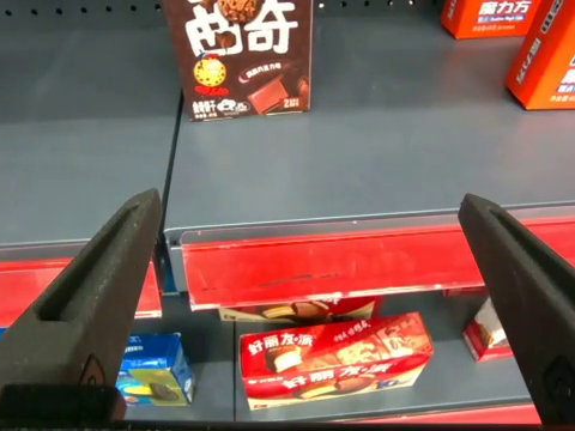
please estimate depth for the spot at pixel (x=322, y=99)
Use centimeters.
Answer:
29.7
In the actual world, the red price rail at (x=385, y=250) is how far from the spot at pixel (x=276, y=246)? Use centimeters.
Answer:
6.0
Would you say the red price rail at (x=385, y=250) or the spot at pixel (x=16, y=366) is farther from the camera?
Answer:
red price rail at (x=385, y=250)
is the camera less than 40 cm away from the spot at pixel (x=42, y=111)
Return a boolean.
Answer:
true
